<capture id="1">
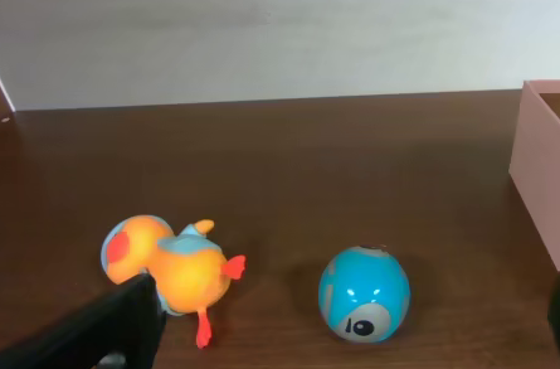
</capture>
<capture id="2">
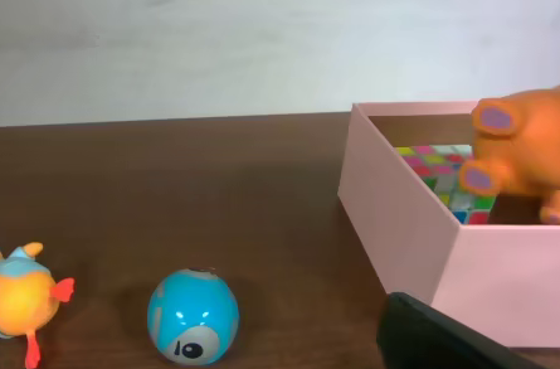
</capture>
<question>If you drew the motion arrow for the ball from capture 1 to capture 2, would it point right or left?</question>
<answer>left</answer>
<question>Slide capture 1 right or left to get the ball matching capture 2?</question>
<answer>left</answer>
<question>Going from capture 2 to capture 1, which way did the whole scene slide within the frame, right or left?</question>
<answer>right</answer>
